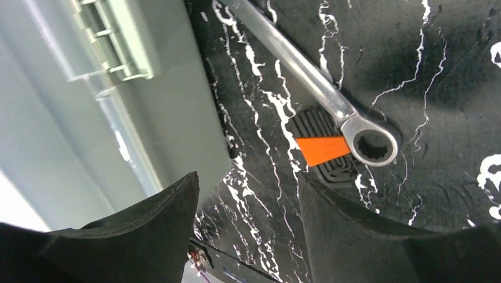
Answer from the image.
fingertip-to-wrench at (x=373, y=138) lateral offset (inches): right 4
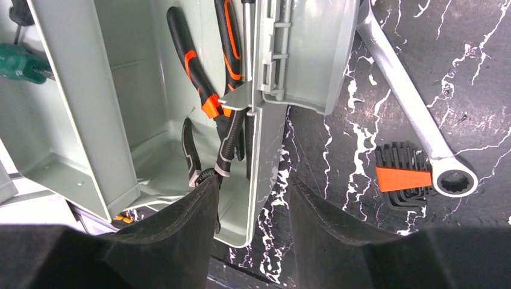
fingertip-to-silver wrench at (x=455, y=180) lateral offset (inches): right 8
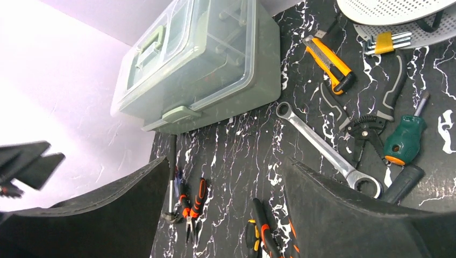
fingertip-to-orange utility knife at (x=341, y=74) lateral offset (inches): right 7
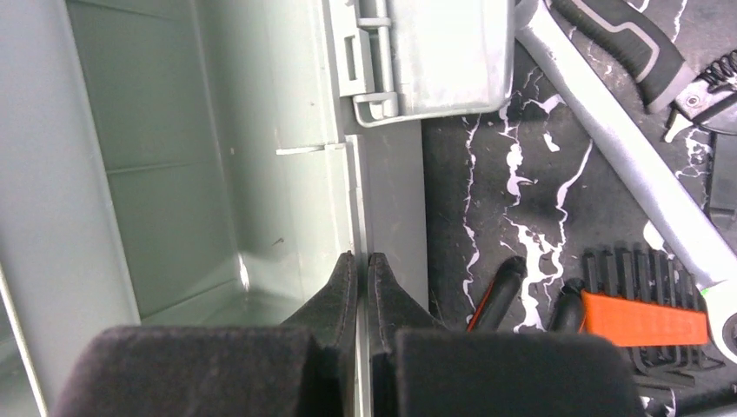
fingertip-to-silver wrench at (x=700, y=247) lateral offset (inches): right 6
